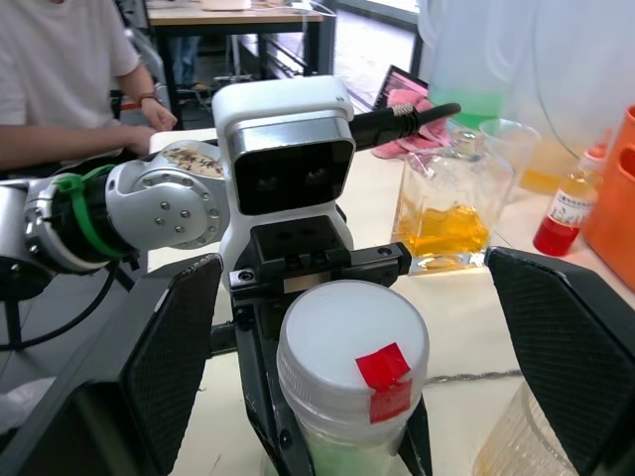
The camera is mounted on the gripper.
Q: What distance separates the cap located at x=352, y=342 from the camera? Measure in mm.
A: 99 millimetres
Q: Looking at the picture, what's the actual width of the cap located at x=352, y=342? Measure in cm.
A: 4 centimetres
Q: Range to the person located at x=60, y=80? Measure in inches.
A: 34 inches
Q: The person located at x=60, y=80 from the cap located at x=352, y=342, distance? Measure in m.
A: 1.04 metres
